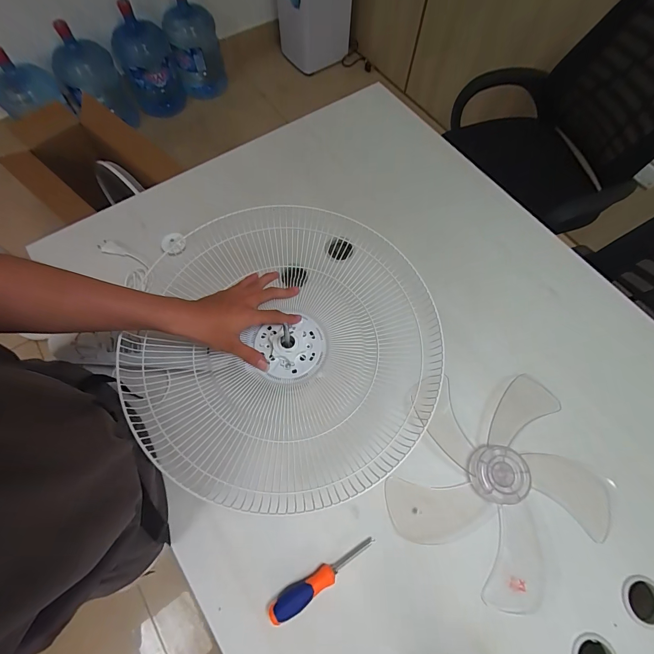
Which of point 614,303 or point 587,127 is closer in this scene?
point 614,303

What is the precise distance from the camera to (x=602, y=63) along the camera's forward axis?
1033 mm

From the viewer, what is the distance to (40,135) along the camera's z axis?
1.39 metres

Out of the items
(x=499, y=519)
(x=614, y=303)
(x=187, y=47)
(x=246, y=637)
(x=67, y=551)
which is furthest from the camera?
(x=187, y=47)

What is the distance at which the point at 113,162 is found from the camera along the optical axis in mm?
1174

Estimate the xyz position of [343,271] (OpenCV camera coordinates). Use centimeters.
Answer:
(2.7, -9.4, 57.8)

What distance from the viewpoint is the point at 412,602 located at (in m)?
0.53

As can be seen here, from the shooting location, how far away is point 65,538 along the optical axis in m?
0.27

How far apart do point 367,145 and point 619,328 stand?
30.35 inches

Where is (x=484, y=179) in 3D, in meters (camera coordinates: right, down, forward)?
(0.379, -0.355, 0.826)

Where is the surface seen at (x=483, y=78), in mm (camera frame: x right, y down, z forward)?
(489, -774, 1069)

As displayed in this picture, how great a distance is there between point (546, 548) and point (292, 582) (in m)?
0.41

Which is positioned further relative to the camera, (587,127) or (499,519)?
(587,127)

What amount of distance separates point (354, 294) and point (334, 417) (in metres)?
0.20

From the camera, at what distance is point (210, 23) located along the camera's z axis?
58.52 inches

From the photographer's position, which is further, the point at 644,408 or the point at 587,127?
the point at 587,127

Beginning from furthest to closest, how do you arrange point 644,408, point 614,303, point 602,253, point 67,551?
point 602,253
point 614,303
point 644,408
point 67,551

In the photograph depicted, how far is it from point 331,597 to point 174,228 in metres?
0.74

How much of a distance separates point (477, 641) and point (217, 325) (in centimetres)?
60.7

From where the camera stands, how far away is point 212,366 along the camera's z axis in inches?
19.95

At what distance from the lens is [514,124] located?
4.220ft

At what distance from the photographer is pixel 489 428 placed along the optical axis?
0.62 metres

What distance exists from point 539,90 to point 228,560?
1.58m
